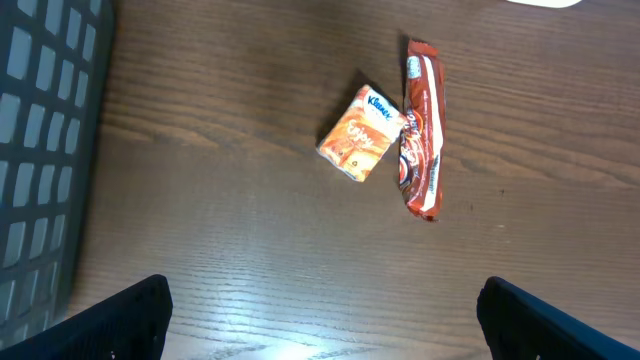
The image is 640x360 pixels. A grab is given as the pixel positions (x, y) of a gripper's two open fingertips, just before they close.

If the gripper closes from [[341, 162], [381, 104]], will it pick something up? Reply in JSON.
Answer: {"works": false, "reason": "finger_hits_object"}

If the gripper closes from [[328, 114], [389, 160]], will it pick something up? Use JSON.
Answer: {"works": true}

